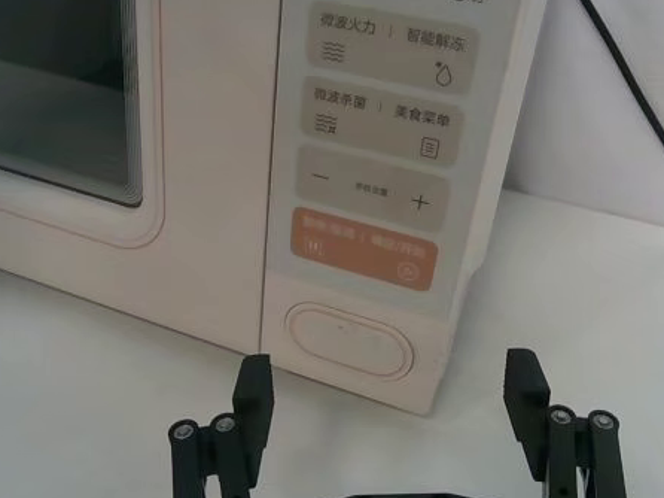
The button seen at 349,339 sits 248 mm from the camera.
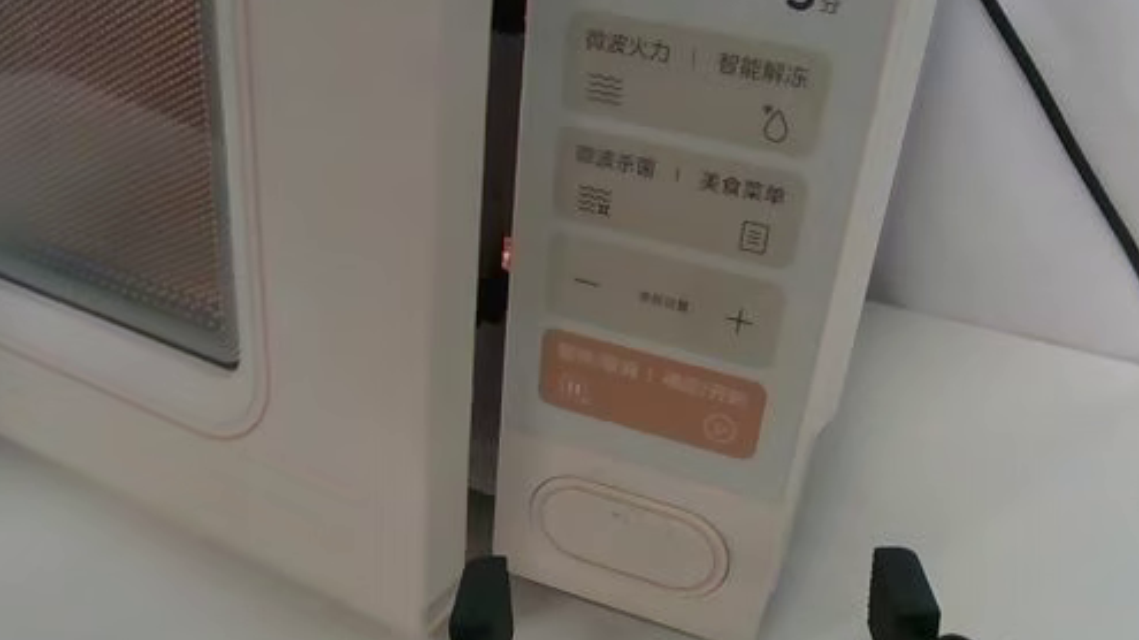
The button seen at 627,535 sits 248 mm from the camera.
